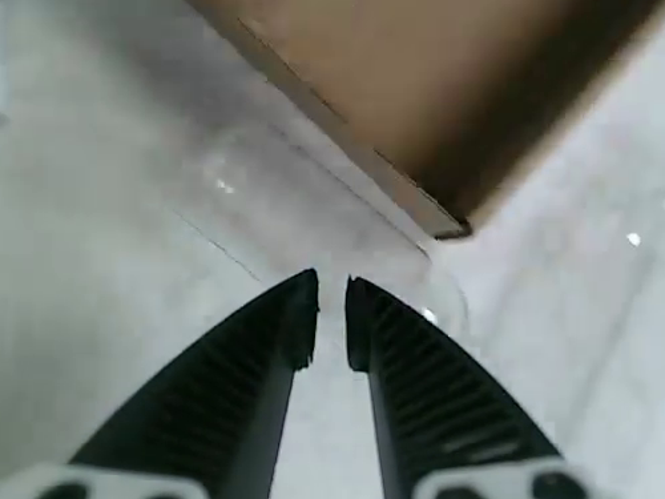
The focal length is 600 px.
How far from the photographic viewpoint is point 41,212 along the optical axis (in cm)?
23.3

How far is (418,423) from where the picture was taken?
9.4cm

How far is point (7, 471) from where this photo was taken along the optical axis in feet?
0.736

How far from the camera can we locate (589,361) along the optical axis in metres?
0.233

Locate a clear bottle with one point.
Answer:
[285, 212]

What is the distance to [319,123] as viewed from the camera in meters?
0.232

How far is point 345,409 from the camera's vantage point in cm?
23.1

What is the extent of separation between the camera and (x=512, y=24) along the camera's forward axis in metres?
0.245

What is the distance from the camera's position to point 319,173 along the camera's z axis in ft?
0.779

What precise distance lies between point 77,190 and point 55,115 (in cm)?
3.1

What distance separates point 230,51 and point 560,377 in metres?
0.184

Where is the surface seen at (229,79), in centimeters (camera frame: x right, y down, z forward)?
(-4.1, -6.8, 23.9)

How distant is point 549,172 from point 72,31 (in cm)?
19.8

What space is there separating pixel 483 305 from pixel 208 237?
111mm

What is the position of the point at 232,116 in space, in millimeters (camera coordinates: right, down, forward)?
(-40, -53, 238)

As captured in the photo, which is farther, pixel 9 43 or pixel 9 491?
pixel 9 43
